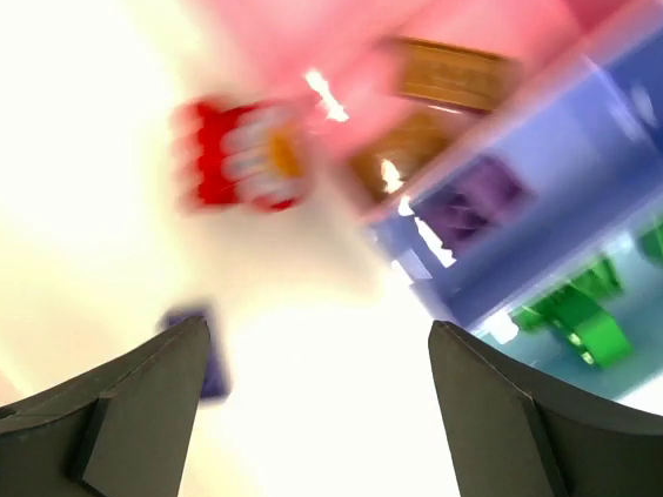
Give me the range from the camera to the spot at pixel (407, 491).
12.6 in
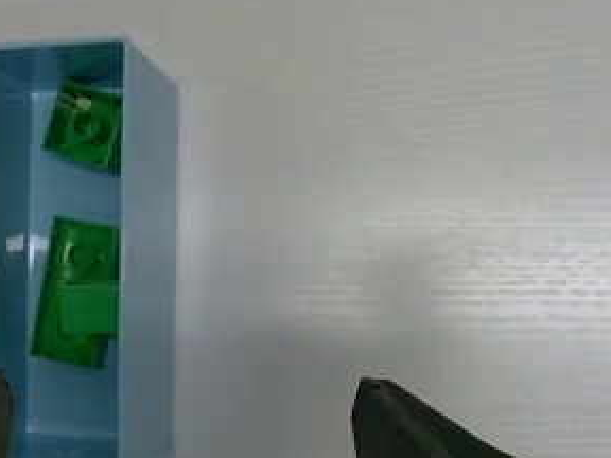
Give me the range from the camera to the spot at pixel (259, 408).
14.1 in
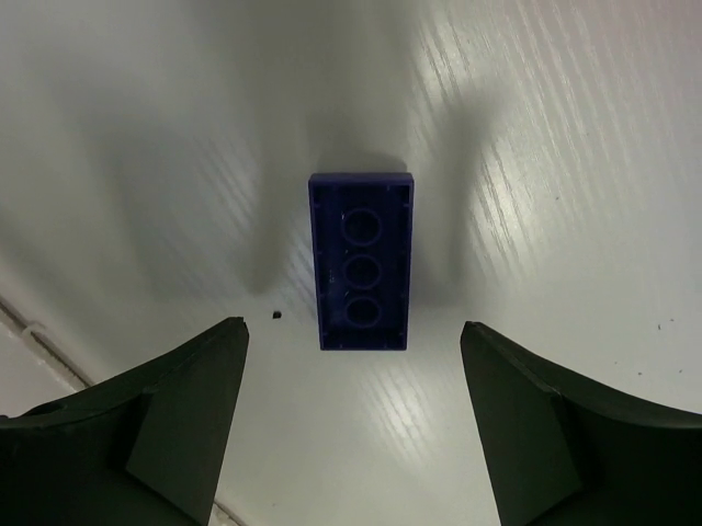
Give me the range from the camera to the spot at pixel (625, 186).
5.5 in
